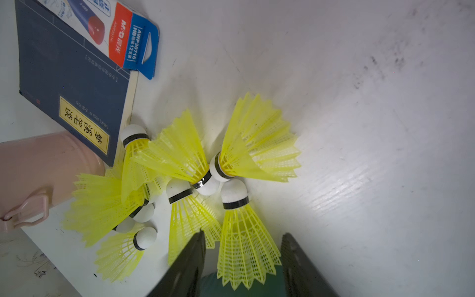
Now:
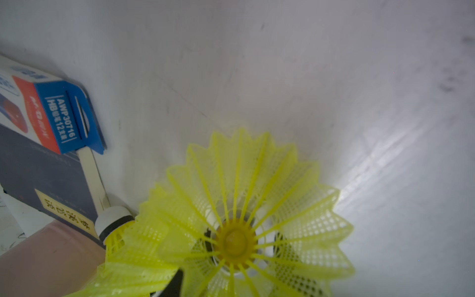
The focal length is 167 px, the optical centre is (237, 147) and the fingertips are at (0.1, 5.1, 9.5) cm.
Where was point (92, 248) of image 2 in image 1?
[92, 161]
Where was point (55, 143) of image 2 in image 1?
[122, 58]
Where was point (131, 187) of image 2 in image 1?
[159, 113]
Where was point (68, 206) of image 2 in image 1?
[90, 118]
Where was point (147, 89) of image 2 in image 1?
[206, 44]
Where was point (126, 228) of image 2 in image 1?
[146, 140]
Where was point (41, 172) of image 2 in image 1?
[80, 81]
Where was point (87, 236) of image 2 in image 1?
[93, 150]
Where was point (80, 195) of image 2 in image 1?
[111, 109]
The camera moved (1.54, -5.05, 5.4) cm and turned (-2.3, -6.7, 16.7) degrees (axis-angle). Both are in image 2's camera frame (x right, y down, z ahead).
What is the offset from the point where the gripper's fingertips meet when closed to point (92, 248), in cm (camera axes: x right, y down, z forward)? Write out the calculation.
Same point in image 1: (92, 161)
Lens distortion: small, but non-square pixels can throw off triangulation
Depth by eye ≈ 20.5 cm
Right of the camera ≈ -17.9 cm
Down from the camera ≈ 11.5 cm
Offset = (right, down, depth) - fingertips = (-17.9, 11.5, 20.5) - (0.1, 5.1, 9.5) = (-18.0, 6.4, 11.0) cm
Is that point where the fingertips would close? no
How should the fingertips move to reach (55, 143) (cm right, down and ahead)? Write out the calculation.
Same point in image 1: (122, 58)
Lens distortion: small
With the camera's turn undone = (122, 58) rotated by (2.3, 6.7, -16.7) degrees = (127, 89)
Disparity in x = 127 - 55 = 72 px
Pixels from centre = 127 - 237 = -110 px
Depth = (focal length · move right - pixels from centre · move ahead) / disparity = (167 · 1.54 - (-110) · 5.4) / 72 = (257.18 - (-594)) / 72 = 851.18 / 72 = 11.8 cm
Right of the camera = (x - centre x) · depth / focal length = (55 - 237) · 11.8 / 167 = -12.9 cm
Down from the camera = (y - centre y) · depth / focal length = (143 - 147) · 11.8 / 167 = -0.3 cm
Offset = (right, down, depth) - fingertips = (-12.9, -0.3, 11.8) - (0.1, 5.1, 9.5) = (-13.0, -5.4, 2.3) cm
Is that point where the fingertips would close? no
